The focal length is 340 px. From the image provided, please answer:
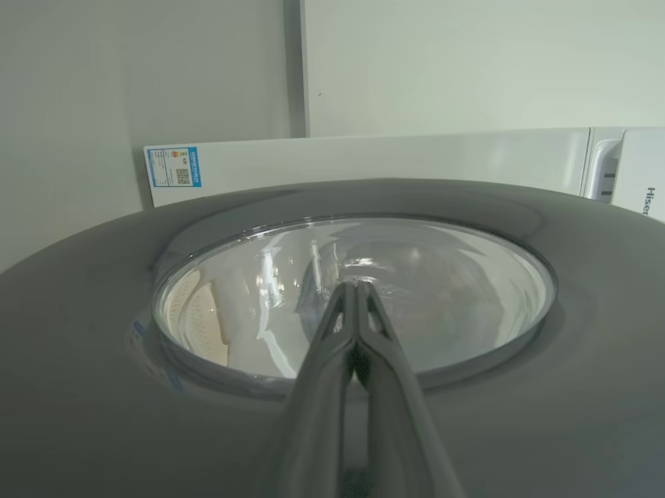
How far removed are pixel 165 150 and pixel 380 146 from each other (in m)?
0.37

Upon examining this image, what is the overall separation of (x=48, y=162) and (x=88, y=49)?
0.644 ft

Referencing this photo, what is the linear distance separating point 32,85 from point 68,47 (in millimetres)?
90

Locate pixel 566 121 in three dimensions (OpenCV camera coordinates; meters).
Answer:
(0.523, -0.286, 0.707)

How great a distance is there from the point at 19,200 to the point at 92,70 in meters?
0.24

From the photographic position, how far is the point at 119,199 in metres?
0.60

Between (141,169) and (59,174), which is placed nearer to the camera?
(59,174)

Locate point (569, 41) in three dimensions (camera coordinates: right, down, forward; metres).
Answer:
(0.507, -0.447, 0.664)

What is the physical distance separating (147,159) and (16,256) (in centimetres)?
24.0

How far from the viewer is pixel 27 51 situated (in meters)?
0.45

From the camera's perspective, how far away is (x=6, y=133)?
436 mm

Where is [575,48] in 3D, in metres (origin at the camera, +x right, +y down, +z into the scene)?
(0.520, -0.431, 0.664)

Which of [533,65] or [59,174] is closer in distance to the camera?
[59,174]

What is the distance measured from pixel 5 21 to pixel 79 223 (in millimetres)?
281

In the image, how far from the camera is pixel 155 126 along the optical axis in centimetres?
65.7

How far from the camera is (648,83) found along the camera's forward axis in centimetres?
65.3

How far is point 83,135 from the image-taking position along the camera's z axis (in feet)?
1.75

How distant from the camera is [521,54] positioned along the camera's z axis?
0.70m

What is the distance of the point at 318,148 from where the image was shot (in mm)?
494

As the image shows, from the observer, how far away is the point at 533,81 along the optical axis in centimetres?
70.3
